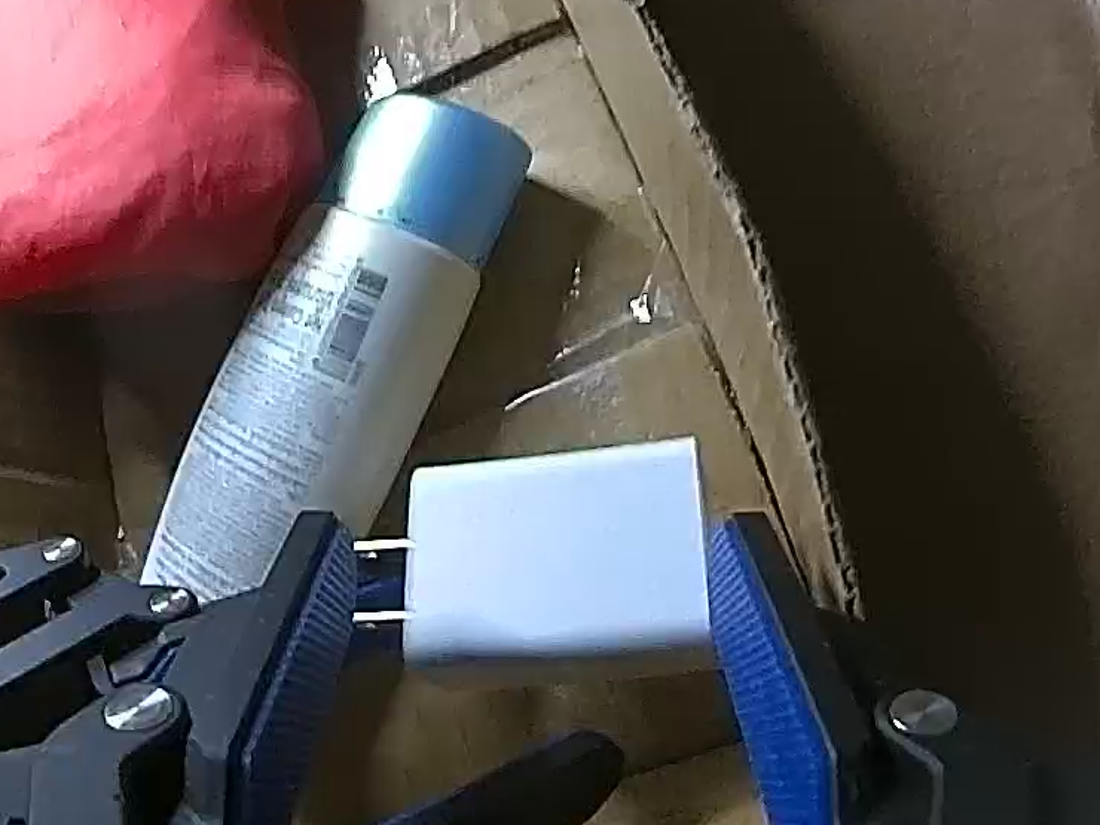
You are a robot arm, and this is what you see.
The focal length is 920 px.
**Question:** Suppose the red pouch @ x=131, y=130 exactly fills one box and the blue round lid @ x=436, y=170 exactly fills another. Which box holds the red pouch @ x=131, y=130, the smaller box or the bigger box?
**Answer:** the bigger box

**Question:** Held up as a printed transparency and seen from its printed side, which side of the white bottle @ x=329, y=378 would the red pouch @ x=131, y=130 be on, right or left?
**Answer:** left

**Question:** For someone facing the camera, would it be right to tell them the red pouch @ x=131, y=130 is on their right compared to the white bottle @ x=329, y=378?
**Answer:** yes

**Question:** Would it be a mistake to say the red pouch @ x=131, y=130 is smaller than the blue round lid @ x=436, y=170?
**Answer:** yes

